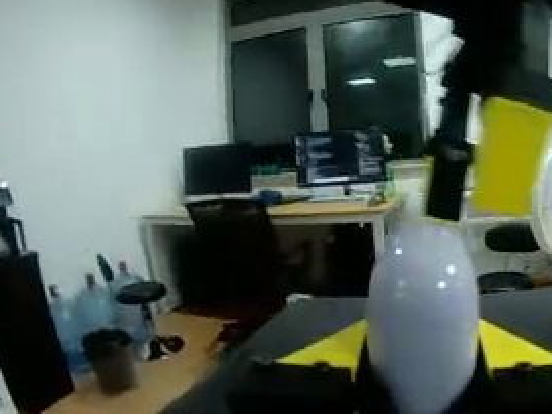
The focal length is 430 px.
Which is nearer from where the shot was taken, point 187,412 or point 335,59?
point 187,412

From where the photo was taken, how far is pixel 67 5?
2233 millimetres

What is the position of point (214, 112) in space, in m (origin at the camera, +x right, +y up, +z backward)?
(-0.546, 0.767, -3.541)

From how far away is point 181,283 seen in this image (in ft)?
10.398

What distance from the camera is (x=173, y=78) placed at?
3.152 m

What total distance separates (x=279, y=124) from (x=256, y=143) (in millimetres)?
256

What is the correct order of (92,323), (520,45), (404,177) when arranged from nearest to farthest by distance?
(520,45) < (92,323) < (404,177)

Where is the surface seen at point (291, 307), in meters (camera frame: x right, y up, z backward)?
(0.021, -0.180, -0.762)

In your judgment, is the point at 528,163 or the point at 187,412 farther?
the point at 187,412

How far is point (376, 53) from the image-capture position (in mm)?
2949

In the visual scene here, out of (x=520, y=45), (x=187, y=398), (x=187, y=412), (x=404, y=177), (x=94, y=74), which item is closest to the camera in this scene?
(x=520, y=45)

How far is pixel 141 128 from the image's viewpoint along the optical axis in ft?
9.479

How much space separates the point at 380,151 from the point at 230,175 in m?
1.062

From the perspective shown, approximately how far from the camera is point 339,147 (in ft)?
8.654

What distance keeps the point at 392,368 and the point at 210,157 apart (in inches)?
118.28

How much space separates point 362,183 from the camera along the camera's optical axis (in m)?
2.597

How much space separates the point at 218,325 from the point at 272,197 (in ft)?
2.976

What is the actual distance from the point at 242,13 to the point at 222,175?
147.8cm

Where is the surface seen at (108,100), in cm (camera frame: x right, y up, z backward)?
(-114.5, 64.0, -261.7)

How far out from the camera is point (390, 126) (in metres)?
2.978

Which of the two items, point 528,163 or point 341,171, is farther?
point 341,171

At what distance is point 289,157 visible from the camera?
11.161 feet

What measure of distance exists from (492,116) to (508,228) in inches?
80.70
